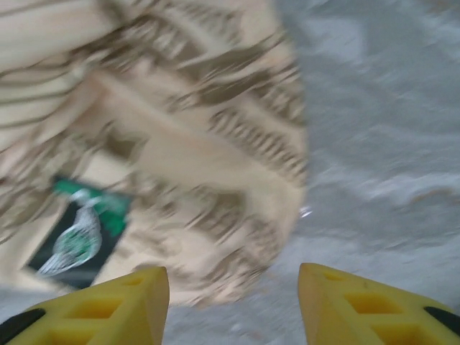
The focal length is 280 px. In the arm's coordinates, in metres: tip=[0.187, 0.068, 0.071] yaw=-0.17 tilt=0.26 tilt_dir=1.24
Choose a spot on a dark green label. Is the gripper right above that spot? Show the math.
Dark green label: pixel (80, 233)
Spot straight below the gripper: (228, 218)
Gap right in the image: about -0.080 m
Gap up in the image: about -0.007 m
Image right, in the arm's axes = (cos(yaw), sin(yaw)) = (cos(-0.17), sin(-0.17)) = (0.986, -0.169)
Image up, in the arm's axes = (-sin(yaw), cos(yaw)) = (0.169, 0.986)
Move = gap right * image right + gap up * image up = -0.080 * (0.986, -0.169) + (-0.007) * (0.169, 0.986) = (-0.080, 0.007) m
Goal = tip + move = (0.187, 0.068) + (-0.080, 0.007) = (0.107, 0.075) m
Distance to move = sqrt((-0.080)^2 + 0.007^2) = 0.080 m
Lined up (within 0.02 m)? 0.080 >= 0.02, so no
